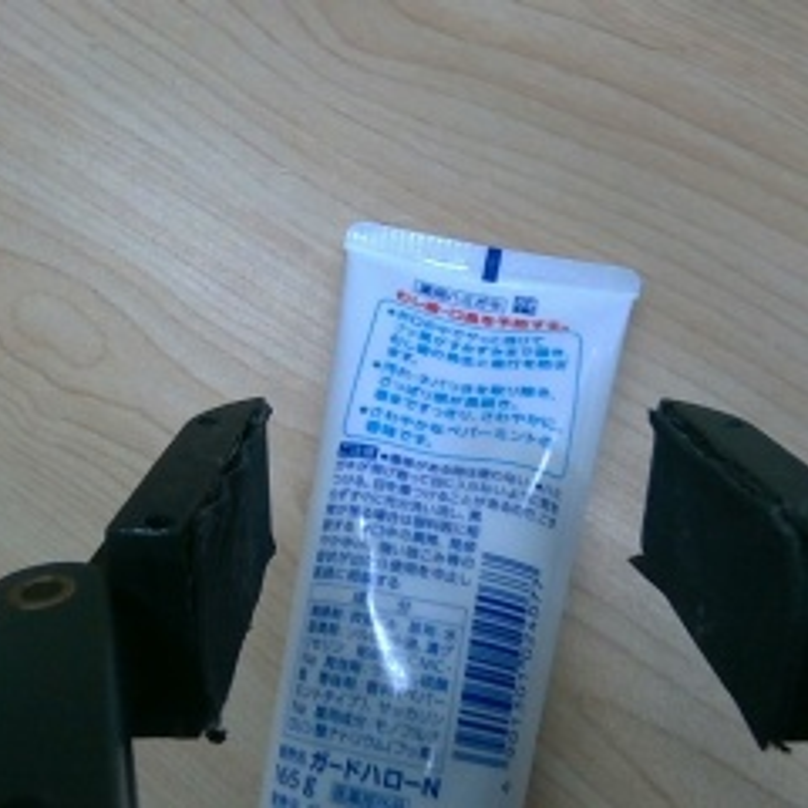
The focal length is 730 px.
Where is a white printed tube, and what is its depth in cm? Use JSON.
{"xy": [483, 328], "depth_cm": 15.0}
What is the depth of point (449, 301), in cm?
15.1
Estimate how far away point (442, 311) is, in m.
0.150
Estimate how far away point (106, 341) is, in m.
0.159
